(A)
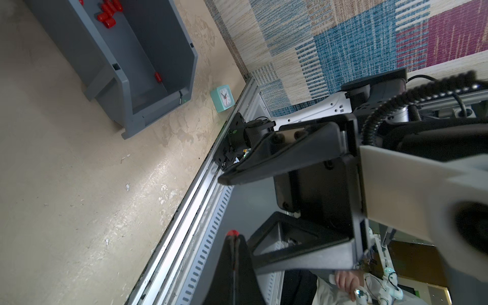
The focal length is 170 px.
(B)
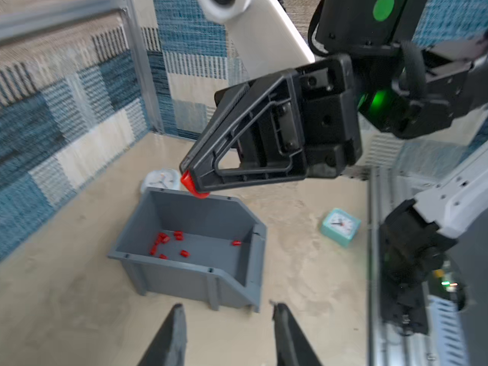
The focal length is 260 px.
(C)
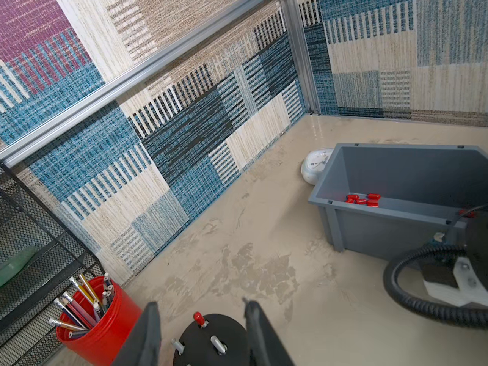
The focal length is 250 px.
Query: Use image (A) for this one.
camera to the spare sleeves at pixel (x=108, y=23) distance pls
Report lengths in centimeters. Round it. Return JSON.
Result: {"value_cm": 30}
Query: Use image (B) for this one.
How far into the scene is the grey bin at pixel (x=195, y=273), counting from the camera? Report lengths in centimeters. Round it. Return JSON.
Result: {"value_cm": 39}
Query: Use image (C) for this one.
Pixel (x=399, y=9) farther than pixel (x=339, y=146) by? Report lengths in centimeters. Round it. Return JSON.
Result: {"value_cm": 9}
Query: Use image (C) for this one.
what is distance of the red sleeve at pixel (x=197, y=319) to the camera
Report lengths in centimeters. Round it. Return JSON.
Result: {"value_cm": 33}
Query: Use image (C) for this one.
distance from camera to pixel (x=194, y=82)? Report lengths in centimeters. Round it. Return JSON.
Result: {"value_cm": 63}
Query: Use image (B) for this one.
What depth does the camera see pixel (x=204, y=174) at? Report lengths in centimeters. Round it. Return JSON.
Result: {"value_cm": 13}
